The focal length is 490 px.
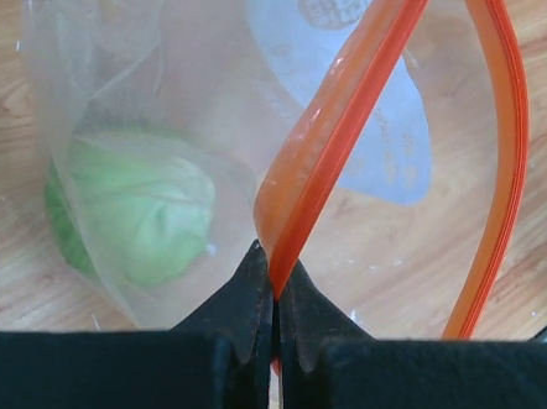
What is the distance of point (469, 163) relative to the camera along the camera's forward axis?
45.3 centimetres

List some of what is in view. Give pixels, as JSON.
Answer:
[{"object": "crinkly clear plastic bag", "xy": [121, 26]}]

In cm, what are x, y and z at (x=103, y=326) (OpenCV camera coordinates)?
(-11.6, 8.3, 33.1)

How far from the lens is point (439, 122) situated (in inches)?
17.46

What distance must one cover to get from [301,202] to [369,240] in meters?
0.307

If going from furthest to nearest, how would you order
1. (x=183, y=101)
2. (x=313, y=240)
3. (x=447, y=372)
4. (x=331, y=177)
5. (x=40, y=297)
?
(x=313, y=240), (x=183, y=101), (x=40, y=297), (x=331, y=177), (x=447, y=372)

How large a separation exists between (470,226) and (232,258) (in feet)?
0.757

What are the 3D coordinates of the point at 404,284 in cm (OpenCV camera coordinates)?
(11.3, 6.9, 41.7)

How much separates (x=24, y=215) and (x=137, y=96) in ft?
0.368

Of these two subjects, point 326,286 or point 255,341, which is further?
point 326,286

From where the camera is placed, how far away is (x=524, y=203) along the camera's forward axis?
0.474 m

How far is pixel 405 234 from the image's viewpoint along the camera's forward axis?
0.422 m

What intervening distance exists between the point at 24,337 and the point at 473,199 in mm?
464

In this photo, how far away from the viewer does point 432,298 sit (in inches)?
16.84

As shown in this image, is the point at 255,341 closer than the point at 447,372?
No

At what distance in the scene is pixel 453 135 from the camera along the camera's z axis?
1.472ft

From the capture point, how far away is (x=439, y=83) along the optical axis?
17.58 inches

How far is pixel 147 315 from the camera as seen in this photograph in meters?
0.345
